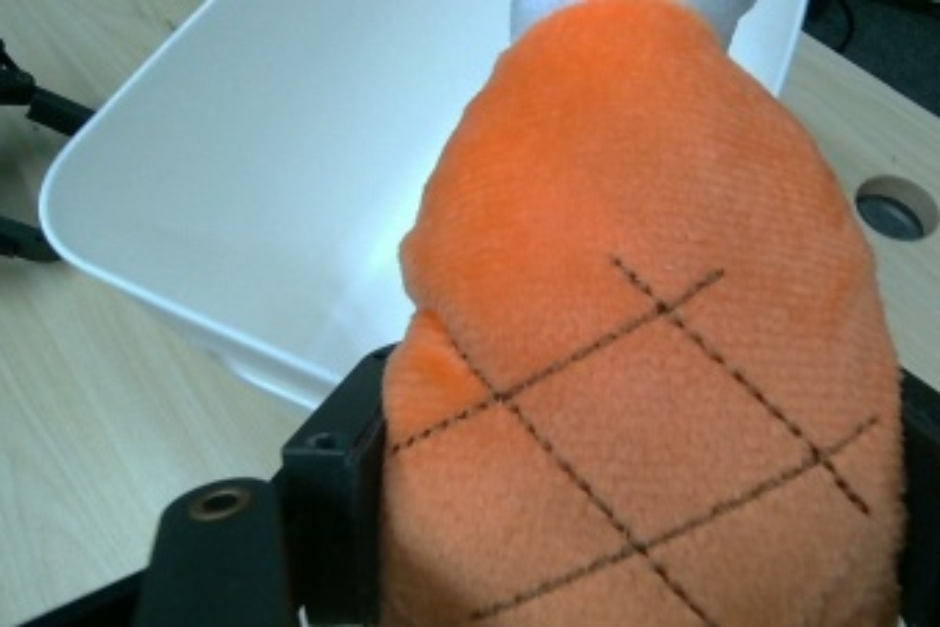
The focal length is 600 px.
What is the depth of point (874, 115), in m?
0.392
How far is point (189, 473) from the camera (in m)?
0.284
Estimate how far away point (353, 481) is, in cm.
6.8
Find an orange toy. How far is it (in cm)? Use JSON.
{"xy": [641, 464], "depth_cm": 6.5}
